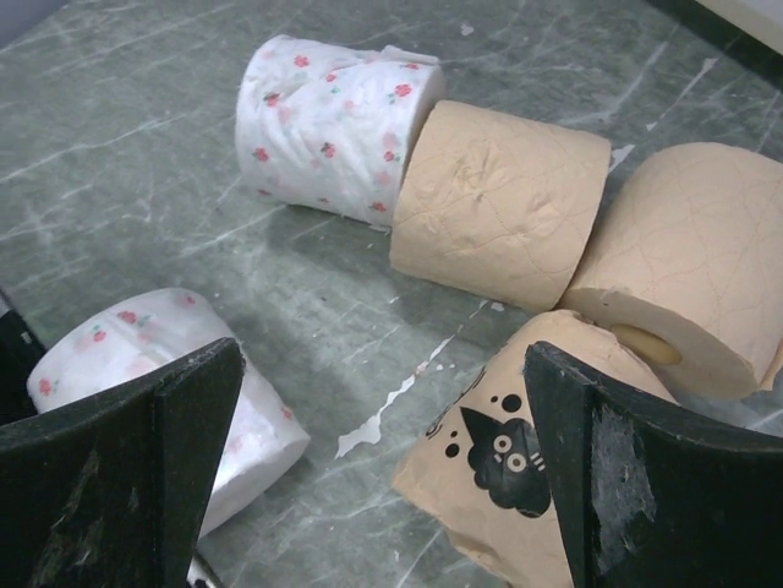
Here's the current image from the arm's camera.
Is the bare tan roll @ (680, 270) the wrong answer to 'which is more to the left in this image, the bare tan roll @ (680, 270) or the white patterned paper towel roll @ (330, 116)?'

yes

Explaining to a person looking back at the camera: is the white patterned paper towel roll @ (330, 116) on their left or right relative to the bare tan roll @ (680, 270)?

right

